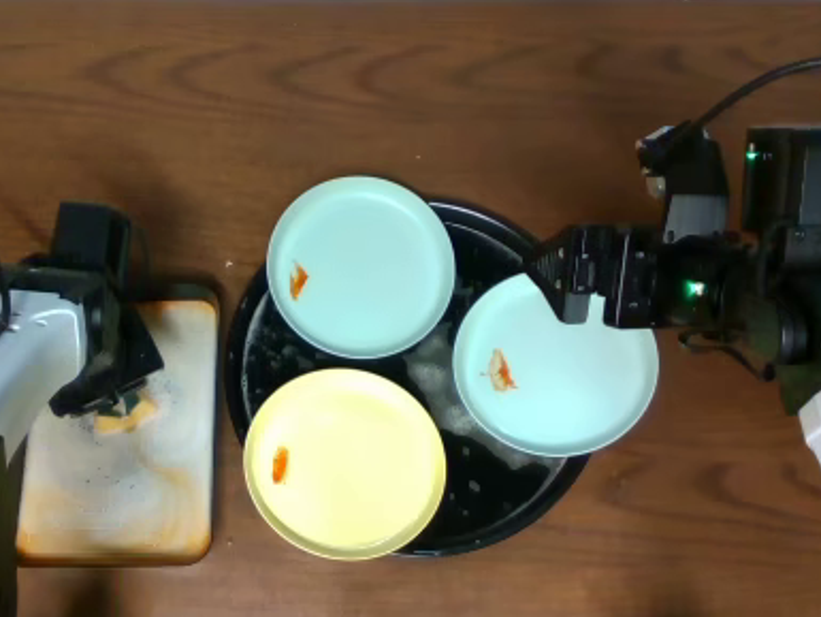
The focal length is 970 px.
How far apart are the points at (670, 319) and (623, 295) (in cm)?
3.6
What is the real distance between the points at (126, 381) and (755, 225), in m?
0.501
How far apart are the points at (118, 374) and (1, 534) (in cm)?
33.7
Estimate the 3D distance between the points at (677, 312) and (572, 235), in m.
0.081
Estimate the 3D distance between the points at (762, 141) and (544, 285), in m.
0.180
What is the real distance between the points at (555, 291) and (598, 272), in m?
0.035
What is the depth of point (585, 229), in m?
0.625
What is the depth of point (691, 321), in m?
0.611
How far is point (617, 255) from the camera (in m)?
0.625
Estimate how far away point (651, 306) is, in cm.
63.6
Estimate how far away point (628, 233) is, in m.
0.618
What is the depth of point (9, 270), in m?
0.672
